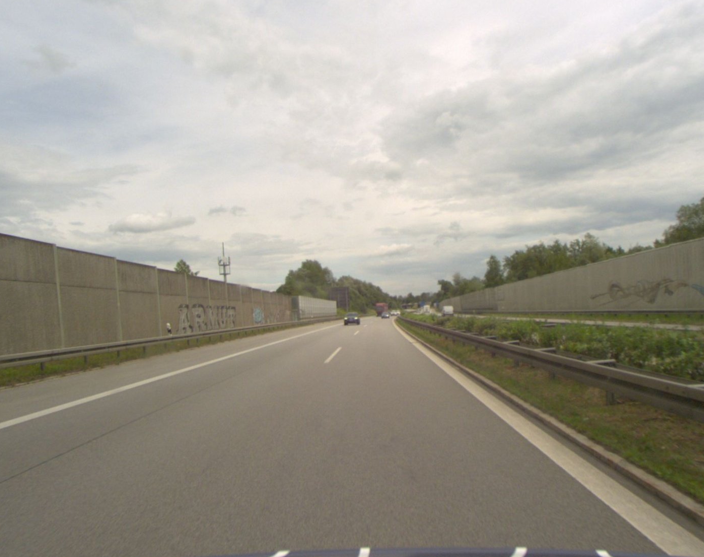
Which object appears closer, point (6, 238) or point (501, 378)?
point (501, 378)

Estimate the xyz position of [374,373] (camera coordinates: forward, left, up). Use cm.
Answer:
(1199, -60, -253)

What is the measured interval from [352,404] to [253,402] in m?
1.94

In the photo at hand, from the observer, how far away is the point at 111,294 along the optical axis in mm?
20056

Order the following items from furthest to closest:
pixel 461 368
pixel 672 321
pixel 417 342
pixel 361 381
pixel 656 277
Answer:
pixel 656 277, pixel 672 321, pixel 417 342, pixel 461 368, pixel 361 381

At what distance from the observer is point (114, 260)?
67.7 feet

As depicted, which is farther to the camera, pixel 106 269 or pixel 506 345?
pixel 106 269

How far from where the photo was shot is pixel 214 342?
26.3 meters

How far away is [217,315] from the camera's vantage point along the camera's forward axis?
33504 millimetres

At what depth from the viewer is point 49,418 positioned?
7.83 m

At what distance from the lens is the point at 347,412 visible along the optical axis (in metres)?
7.54

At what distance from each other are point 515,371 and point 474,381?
0.91 meters

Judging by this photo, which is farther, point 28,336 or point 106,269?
point 106,269

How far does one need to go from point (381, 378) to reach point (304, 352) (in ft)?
28.8

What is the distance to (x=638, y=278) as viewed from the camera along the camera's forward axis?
104 ft

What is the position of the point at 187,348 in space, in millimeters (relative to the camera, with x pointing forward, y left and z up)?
(22621, 8042, -3464)

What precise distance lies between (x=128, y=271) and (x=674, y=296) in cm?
3049

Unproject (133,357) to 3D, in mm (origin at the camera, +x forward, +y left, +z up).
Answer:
(17971, 8481, -3103)

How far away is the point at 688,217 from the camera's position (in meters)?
50.8

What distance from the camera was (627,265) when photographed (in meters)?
33.0

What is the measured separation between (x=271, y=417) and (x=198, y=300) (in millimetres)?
24241

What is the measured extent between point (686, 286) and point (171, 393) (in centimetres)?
2872

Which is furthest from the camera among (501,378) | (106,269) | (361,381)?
(106,269)
